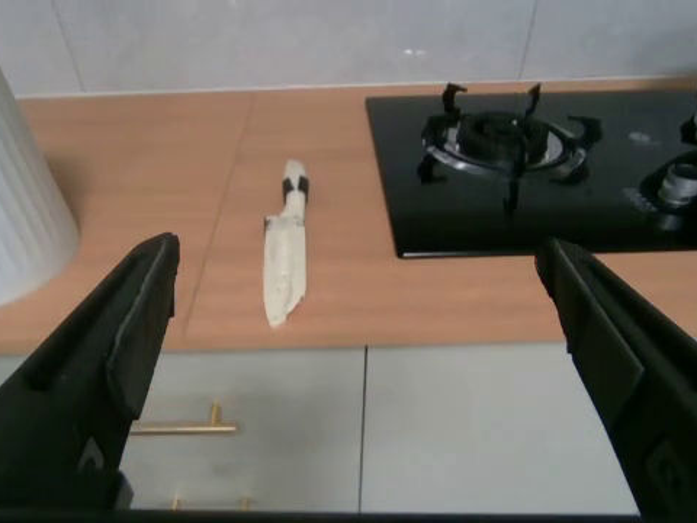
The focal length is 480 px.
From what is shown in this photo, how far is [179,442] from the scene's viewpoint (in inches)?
20.69

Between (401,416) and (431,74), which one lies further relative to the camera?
(431,74)

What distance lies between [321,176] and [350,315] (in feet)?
0.796

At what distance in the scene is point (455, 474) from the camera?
2.093ft

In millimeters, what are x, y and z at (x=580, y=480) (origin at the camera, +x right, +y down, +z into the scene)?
(327, 310, 685)

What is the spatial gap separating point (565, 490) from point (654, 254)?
0.401 meters

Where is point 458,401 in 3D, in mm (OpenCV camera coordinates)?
(113, 146, 499)

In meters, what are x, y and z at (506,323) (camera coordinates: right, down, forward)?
(0.134, 0.053, 0.412)

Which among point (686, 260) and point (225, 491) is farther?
point (225, 491)

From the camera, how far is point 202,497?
2.078 ft

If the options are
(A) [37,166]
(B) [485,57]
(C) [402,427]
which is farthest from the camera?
(B) [485,57]

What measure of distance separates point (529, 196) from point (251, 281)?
33.4 centimetres

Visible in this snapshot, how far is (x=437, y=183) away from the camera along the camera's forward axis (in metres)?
0.577

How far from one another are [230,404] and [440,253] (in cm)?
26.0

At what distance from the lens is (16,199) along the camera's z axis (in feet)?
1.306

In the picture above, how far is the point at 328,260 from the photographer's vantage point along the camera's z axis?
0.466m

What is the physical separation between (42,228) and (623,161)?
0.682m

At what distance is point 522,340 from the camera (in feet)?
1.377

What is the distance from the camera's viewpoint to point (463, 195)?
0.558 meters

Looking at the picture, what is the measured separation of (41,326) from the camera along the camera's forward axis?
1.295 feet

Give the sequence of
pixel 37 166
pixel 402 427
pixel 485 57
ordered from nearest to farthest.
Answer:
pixel 37 166 → pixel 402 427 → pixel 485 57

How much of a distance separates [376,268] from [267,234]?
11.7cm

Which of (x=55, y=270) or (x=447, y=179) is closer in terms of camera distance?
(x=55, y=270)
